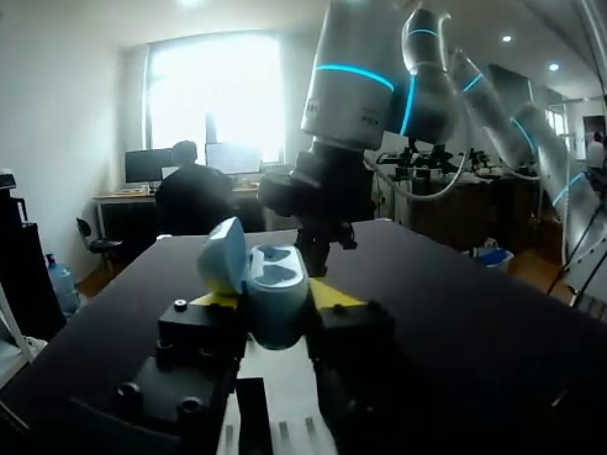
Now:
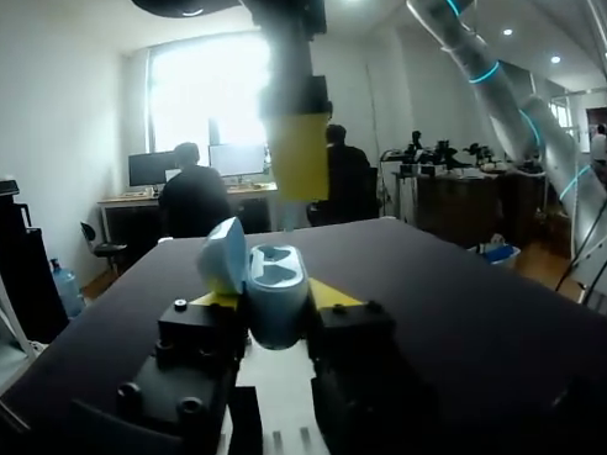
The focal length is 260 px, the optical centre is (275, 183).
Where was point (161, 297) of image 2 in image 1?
[160, 296]
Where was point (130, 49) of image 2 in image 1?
[129, 46]
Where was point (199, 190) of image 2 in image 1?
[197, 188]
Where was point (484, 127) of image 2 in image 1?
[476, 133]
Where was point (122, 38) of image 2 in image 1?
[122, 34]
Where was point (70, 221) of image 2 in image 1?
[66, 216]
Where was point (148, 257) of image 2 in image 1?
[146, 254]
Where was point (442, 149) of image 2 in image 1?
[438, 153]
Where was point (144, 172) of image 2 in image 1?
[141, 168]
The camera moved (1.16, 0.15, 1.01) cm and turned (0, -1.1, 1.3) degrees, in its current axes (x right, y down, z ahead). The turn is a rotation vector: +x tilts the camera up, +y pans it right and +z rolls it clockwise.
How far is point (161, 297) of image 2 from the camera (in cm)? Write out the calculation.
In image 1: (160, 296)
Lens distortion: too large to triangulate
Depth by eye ≈ 35.5 cm
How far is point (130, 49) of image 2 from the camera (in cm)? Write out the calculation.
In image 1: (129, 46)
Lens distortion: too large to triangulate
Depth by eye ≈ 248.5 cm
